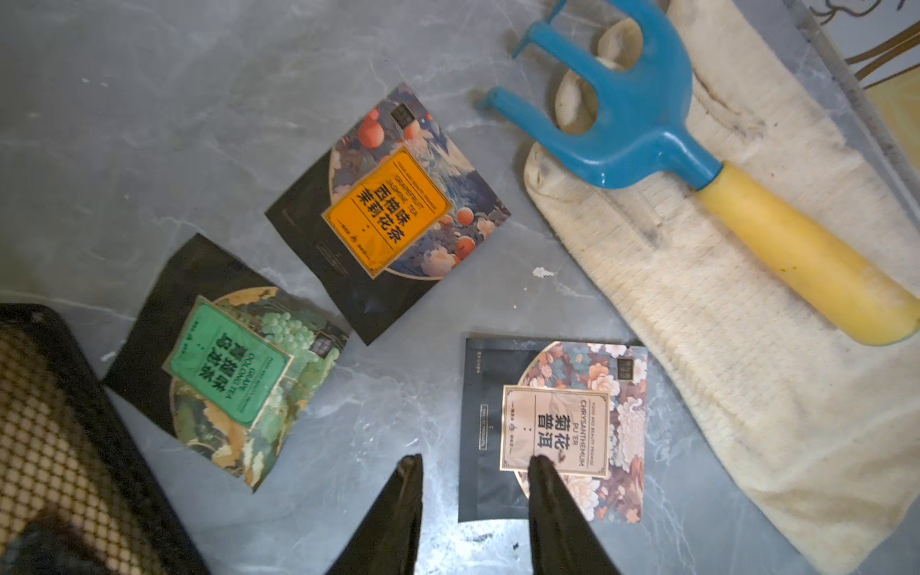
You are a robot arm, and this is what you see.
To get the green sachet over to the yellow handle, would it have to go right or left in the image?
right
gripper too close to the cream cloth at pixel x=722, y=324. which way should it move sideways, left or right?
left
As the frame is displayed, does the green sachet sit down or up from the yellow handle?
down
